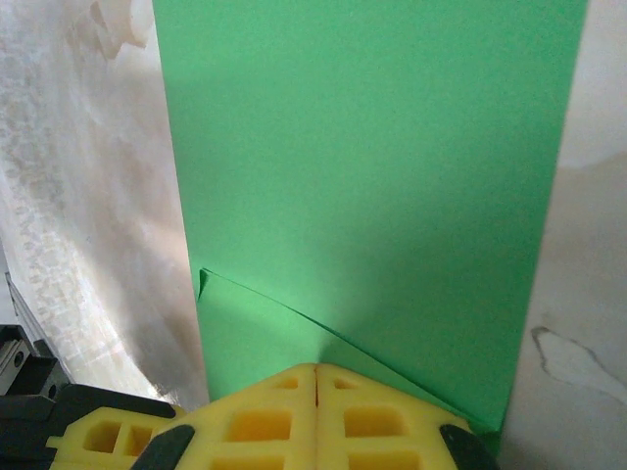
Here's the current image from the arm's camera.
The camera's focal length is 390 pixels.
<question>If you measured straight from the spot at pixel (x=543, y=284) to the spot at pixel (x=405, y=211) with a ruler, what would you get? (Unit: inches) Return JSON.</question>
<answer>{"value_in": 0.9}</answer>
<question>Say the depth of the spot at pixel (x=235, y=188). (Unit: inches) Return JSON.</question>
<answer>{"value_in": 4.0}</answer>
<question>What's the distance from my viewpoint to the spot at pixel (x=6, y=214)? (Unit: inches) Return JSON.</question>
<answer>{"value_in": 17.3}</answer>
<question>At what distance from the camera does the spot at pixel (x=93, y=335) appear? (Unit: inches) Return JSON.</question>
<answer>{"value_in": 10.3}</answer>
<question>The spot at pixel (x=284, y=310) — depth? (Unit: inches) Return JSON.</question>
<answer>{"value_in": 3.9}</answer>
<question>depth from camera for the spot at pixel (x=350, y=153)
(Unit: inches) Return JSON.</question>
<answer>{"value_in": 2.8}</answer>
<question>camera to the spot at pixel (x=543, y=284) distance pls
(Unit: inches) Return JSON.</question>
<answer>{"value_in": 2.1}</answer>
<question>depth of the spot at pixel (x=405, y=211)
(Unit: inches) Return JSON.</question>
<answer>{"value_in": 2.6}</answer>
